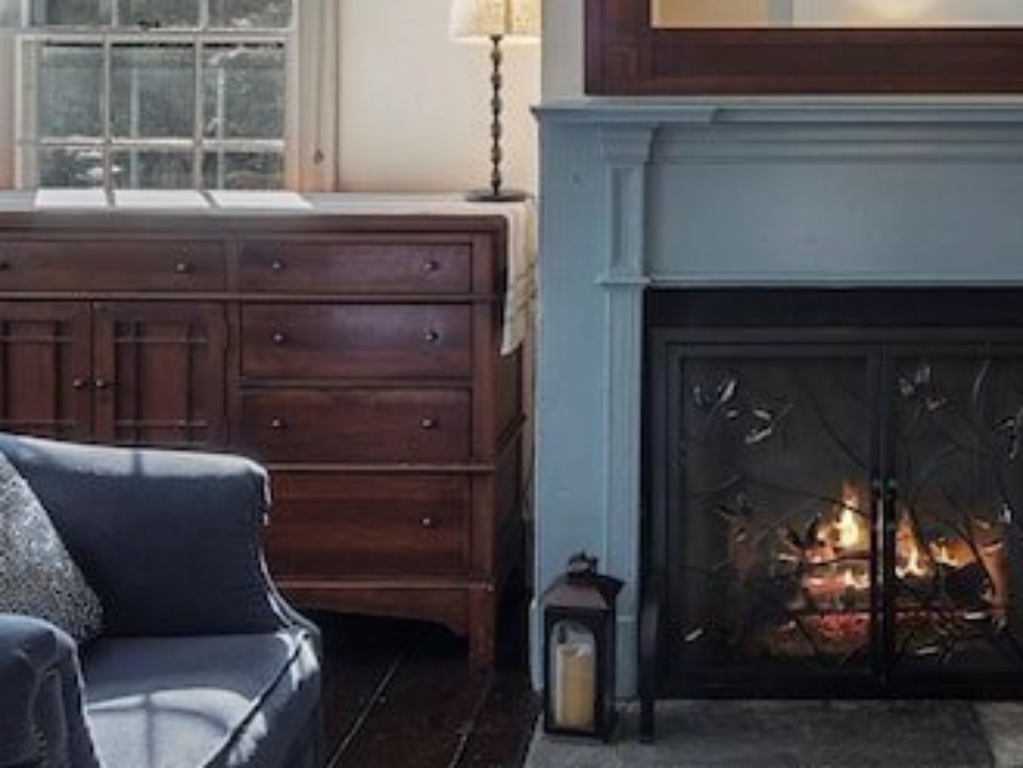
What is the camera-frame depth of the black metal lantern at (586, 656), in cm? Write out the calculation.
Edges: (584, 552), (572, 736)
Actual size across the view ≈ 36.8 cm
Size in pixels = √((584 - 572)² + (736 - 552)²) = 184 px
Focal length ≈ 1570 px
Depth = focal length × actual size / size in pixels = 1570 × 36.8 / 184 = 314.0 cm
